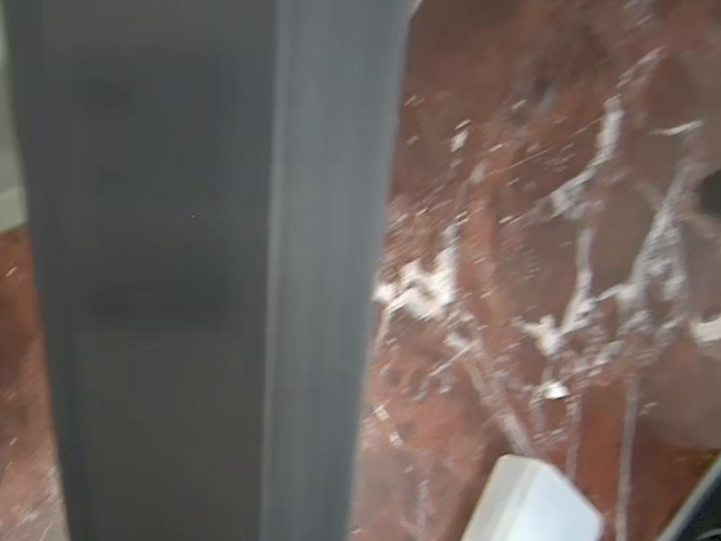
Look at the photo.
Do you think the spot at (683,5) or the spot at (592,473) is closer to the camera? spot at (592,473)
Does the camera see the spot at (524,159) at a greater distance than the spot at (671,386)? no
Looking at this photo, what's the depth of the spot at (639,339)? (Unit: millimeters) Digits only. 457
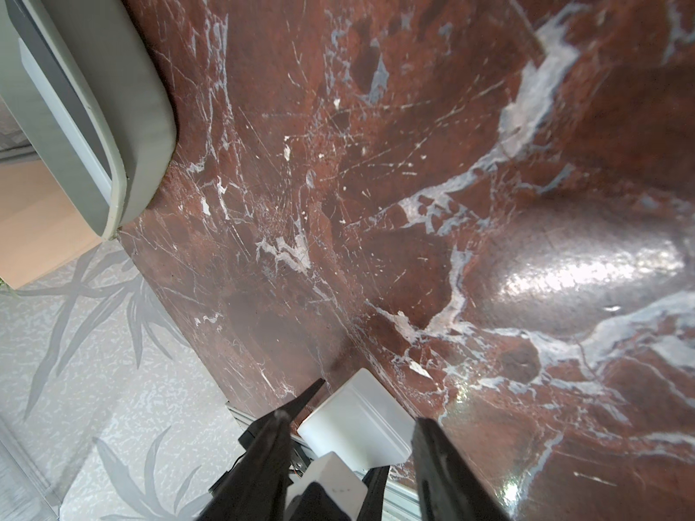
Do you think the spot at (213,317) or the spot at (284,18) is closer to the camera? spot at (284,18)
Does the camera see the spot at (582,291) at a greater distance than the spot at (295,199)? no
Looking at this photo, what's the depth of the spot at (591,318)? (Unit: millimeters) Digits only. 116
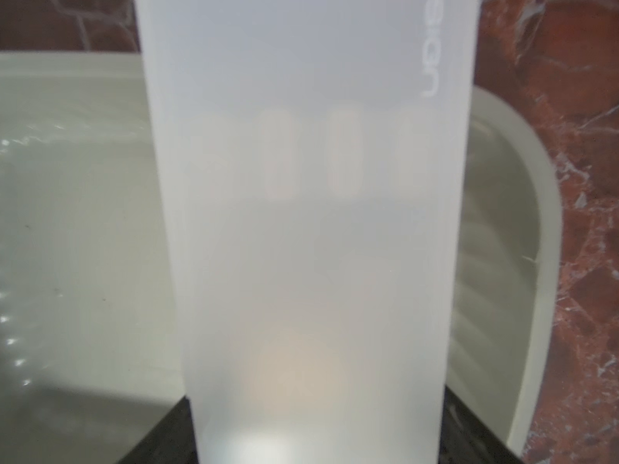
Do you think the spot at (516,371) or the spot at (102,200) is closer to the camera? spot at (516,371)
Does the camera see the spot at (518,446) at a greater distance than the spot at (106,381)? no
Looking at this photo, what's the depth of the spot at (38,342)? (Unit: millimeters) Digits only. 214
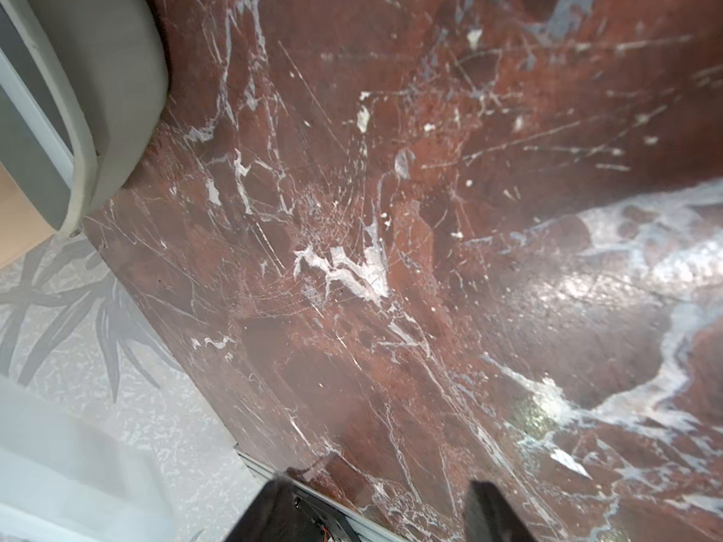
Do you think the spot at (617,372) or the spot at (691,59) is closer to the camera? spot at (691,59)
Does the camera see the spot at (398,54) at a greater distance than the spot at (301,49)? no
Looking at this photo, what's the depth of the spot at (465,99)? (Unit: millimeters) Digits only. 119
